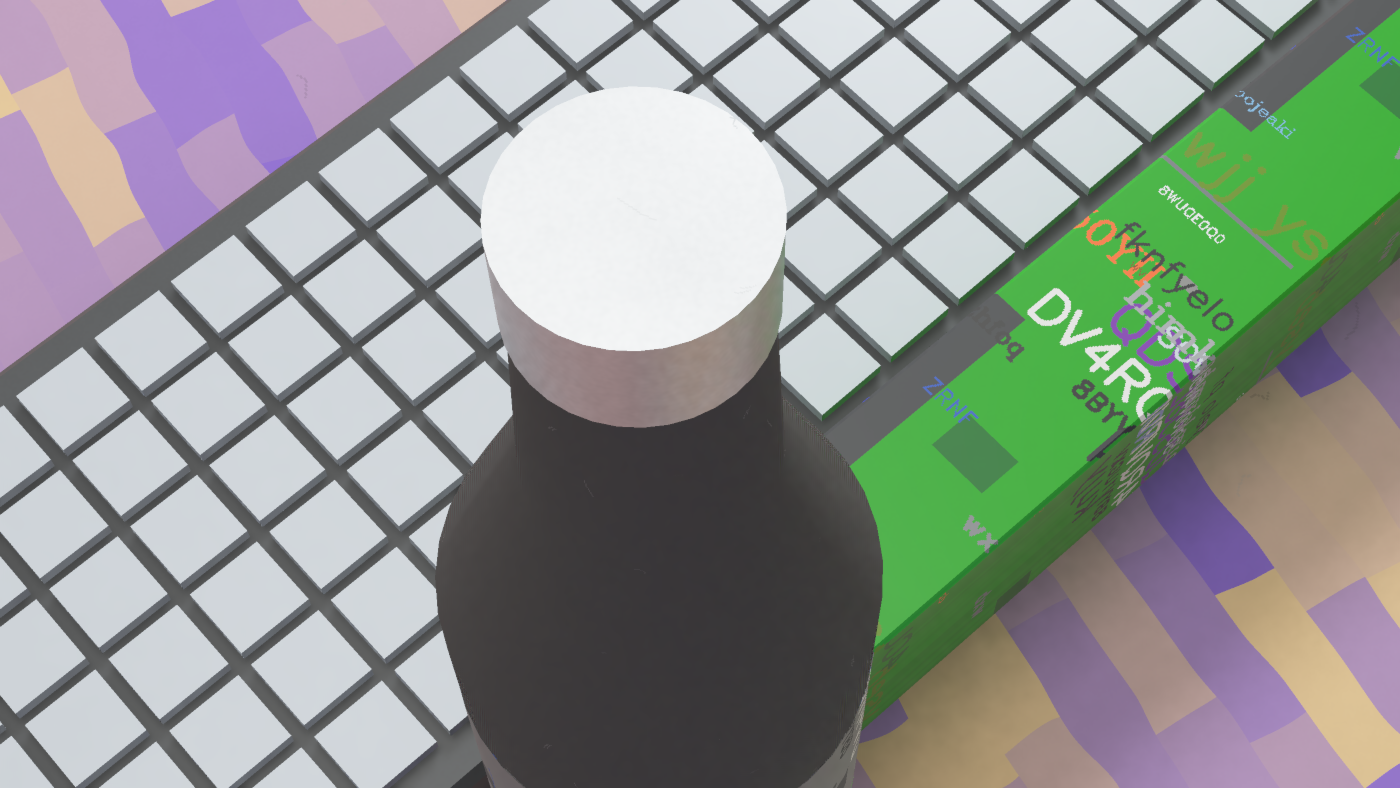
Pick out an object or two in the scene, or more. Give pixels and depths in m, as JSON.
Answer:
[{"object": "bottle", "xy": [653, 476], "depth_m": 0.247}]

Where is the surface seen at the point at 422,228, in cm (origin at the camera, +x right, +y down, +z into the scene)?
(-5.7, -3.4, 47.4)

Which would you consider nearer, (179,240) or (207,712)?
(207,712)

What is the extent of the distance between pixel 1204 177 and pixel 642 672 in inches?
8.20

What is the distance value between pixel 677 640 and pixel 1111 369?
0.17m

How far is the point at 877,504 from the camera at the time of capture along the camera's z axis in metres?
0.42

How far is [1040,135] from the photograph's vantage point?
19.00 inches

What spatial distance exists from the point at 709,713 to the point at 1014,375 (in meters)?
0.16

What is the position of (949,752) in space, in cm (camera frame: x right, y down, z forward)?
(4.7, 6.8, 44.2)

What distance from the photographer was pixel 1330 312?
1.563ft

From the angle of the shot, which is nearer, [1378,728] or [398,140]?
[1378,728]

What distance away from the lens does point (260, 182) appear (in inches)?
19.08

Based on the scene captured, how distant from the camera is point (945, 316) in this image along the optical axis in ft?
1.53

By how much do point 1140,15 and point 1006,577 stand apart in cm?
13.4

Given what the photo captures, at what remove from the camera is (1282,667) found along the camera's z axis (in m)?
0.45

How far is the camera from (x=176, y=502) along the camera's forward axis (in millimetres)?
448

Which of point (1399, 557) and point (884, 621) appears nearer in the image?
point (884, 621)

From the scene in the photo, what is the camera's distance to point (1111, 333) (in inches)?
16.97
